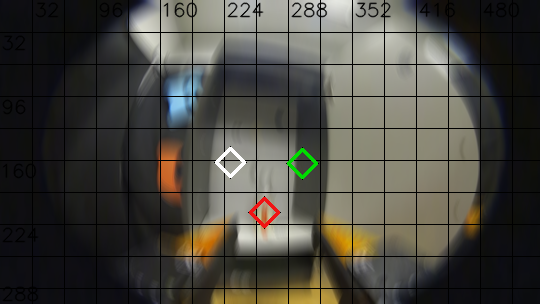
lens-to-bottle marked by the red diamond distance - 15 inches
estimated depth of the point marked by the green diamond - 22 inches
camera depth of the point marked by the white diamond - 22 inches
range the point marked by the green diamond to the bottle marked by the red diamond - 11 inches
